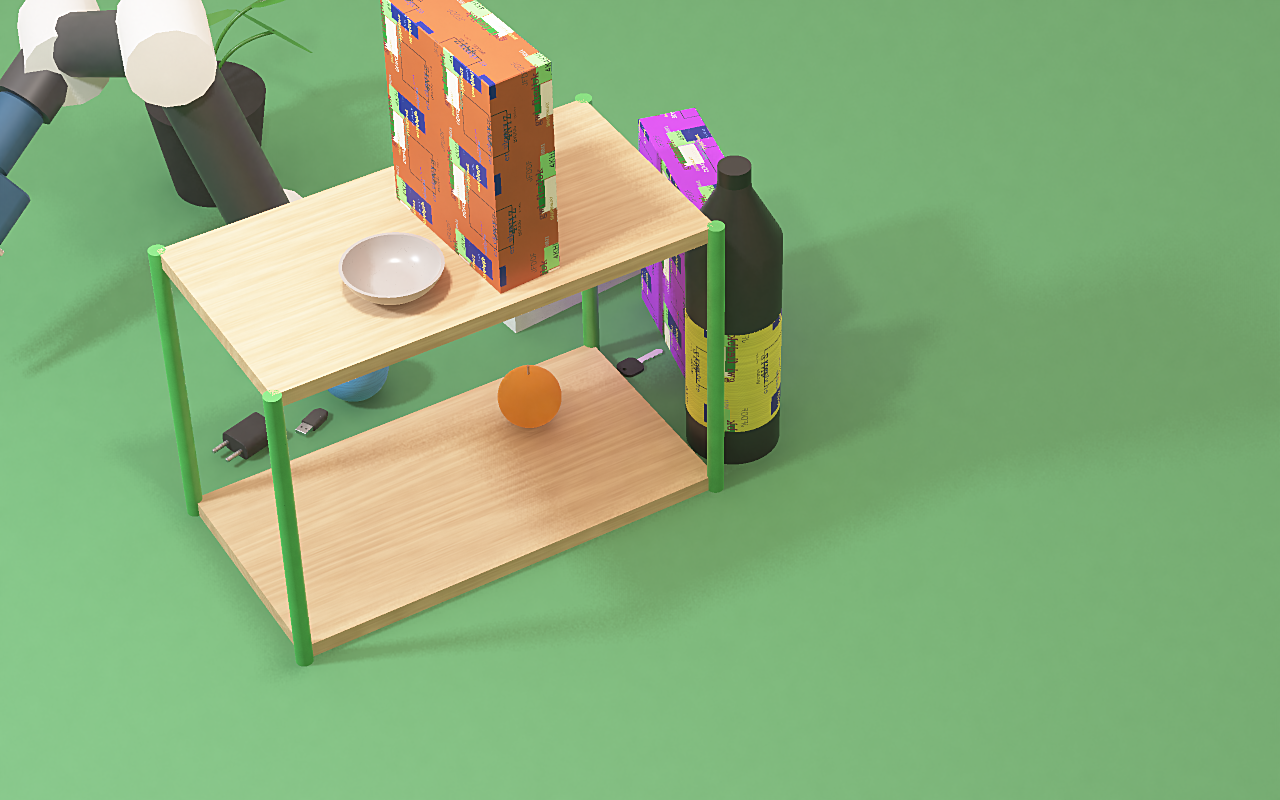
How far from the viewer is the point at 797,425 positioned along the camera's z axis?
2.856 metres

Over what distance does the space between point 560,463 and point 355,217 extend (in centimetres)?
33.2

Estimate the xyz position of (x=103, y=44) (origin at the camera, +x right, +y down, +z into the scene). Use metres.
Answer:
(-0.483, -0.320, 2.731)

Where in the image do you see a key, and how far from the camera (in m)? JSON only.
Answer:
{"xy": [636, 364], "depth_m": 2.923}

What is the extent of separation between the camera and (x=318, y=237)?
2592 mm

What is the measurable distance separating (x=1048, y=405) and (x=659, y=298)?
388 millimetres

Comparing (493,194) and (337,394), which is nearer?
(493,194)

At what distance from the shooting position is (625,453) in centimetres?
280.7

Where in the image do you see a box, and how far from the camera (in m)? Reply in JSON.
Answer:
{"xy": [473, 135], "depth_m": 2.451}

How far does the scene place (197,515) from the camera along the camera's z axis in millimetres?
2772

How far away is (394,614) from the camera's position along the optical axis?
2659 mm

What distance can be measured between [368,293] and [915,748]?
1.949 feet

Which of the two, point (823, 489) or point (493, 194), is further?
point (823, 489)

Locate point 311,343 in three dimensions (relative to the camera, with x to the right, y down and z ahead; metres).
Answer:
(-0.269, -0.046, 2.484)

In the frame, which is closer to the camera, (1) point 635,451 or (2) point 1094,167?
(1) point 635,451

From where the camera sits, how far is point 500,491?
2770 millimetres

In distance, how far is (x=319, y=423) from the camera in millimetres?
2860

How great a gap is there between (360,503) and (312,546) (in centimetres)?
6.9

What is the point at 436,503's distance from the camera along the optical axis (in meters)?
2.759
